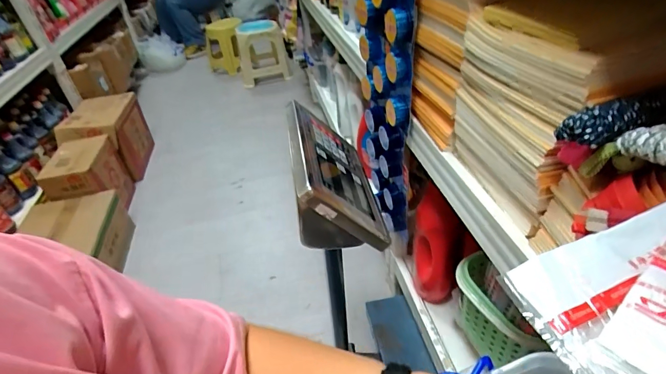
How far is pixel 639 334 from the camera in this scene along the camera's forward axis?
7.68 inches

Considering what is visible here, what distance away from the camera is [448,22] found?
541 millimetres

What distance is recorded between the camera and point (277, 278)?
1.27 metres

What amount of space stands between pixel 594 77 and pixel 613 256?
0.543ft

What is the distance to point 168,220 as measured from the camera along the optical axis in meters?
1.58

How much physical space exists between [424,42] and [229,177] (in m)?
1.44

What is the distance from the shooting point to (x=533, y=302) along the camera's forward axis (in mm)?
217

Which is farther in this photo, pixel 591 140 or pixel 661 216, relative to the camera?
pixel 591 140

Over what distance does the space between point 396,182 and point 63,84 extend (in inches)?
63.50

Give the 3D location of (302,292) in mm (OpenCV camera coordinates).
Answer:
(-100, 346, 1255)

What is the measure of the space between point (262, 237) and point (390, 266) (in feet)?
1.79

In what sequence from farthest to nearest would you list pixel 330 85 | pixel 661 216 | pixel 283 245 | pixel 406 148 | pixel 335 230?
1. pixel 330 85
2. pixel 283 245
3. pixel 406 148
4. pixel 335 230
5. pixel 661 216

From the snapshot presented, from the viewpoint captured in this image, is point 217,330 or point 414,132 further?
point 414,132

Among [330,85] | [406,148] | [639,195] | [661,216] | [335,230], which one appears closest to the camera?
[661,216]

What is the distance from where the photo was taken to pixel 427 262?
0.86 m

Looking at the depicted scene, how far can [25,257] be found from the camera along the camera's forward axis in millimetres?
200

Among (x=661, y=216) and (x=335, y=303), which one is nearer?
(x=661, y=216)

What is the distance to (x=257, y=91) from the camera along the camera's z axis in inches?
106.95

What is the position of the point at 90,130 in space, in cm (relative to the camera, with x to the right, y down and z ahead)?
(-96.9, -22.7, 152.7)

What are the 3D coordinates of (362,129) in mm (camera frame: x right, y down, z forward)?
(95, -185, 1228)

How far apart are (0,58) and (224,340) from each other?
1667 mm

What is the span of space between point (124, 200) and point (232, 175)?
483 millimetres

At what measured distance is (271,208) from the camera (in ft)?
4.98
